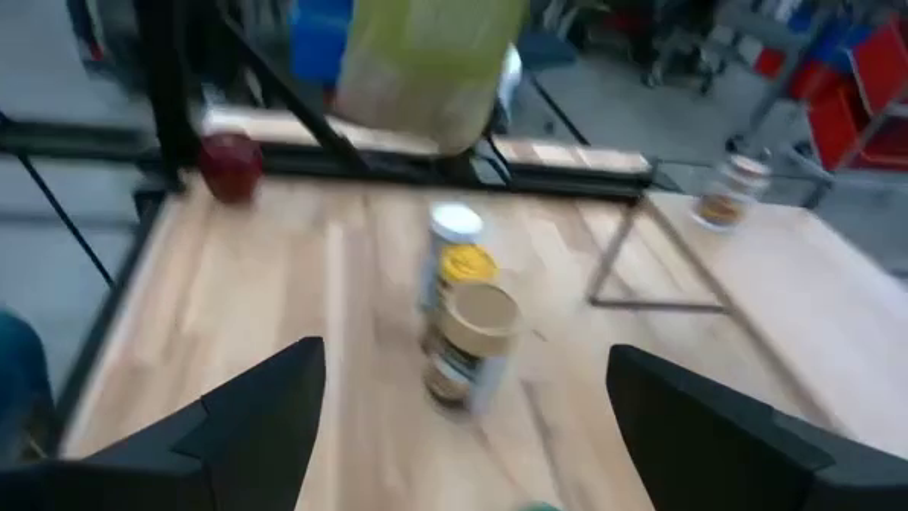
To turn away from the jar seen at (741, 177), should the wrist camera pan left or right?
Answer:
left
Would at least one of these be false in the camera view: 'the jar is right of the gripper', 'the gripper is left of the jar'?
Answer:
no
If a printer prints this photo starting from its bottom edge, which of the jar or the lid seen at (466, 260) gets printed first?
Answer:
the lid
